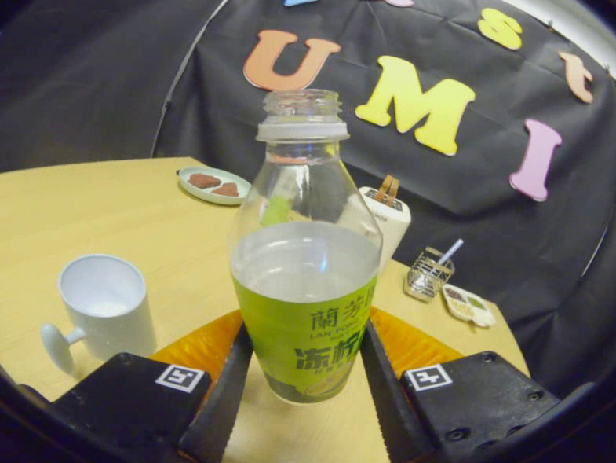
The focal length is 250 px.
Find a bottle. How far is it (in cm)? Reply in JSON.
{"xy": [306, 233], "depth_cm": 8.2}
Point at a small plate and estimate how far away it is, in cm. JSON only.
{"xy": [223, 174], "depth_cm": 71.5}
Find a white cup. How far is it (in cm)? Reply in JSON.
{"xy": [125, 324], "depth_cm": 12.7}
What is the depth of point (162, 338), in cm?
19.2
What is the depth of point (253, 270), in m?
0.083
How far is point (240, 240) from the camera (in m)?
0.087
